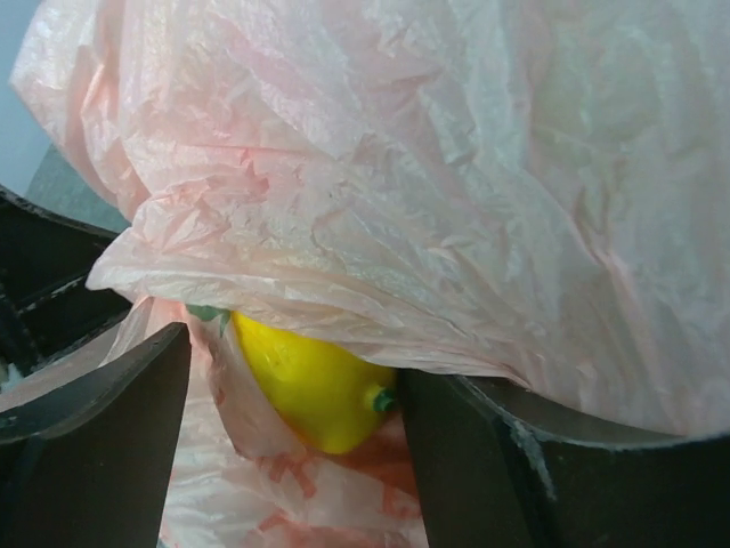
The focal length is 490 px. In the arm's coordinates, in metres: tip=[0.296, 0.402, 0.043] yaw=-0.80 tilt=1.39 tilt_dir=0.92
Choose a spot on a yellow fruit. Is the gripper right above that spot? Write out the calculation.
Yellow fruit: pixel (317, 389)
Spot straight below the gripper: (291, 332)
Error right in the image ~ 0.017 m
Error up in the image ~ -0.022 m
Image right, in the arm's axes = (cos(yaw), sin(yaw)) = (cos(-0.80), sin(-0.80)) = (0.697, -0.717)
Image up, in the arm's axes = (-sin(yaw), cos(yaw)) = (0.717, 0.697)
Move = error right * image right + error up * image up = 0.017 * (0.697, -0.717) + (-0.022) * (0.717, 0.697) = (-0.004, -0.028) m
Goal = tip + move = (0.296, 0.402) + (-0.004, -0.028) = (0.292, 0.374) m
Distance to move = sqrt((-0.004)**2 + (-0.028)**2) = 0.028 m
Lined up (within 0.02 m)? 0.028 >= 0.02, so no
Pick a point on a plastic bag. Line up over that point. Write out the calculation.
Plastic bag: pixel (499, 171)
Spot straight below the gripper: (291, 332)
Error right in the image ~ 0.070 m
Error up in the image ~ 0.019 m
Image right, in the arm's axes = (cos(yaw), sin(yaw)) = (cos(-0.80), sin(-0.80)) = (0.697, -0.717)
Image up, in the arm's axes = (-sin(yaw), cos(yaw)) = (0.717, 0.697)
Move = error right * image right + error up * image up = 0.070 * (0.697, -0.717) + 0.019 * (0.717, 0.697) = (0.062, -0.037) m
Goal = tip + move = (0.296, 0.402) + (0.062, -0.037) = (0.358, 0.365) m
Distance to move = sqrt(0.062**2 + (-0.037)**2) = 0.072 m
Already lined up (within 0.02 m)? 0.072 >= 0.02, so no
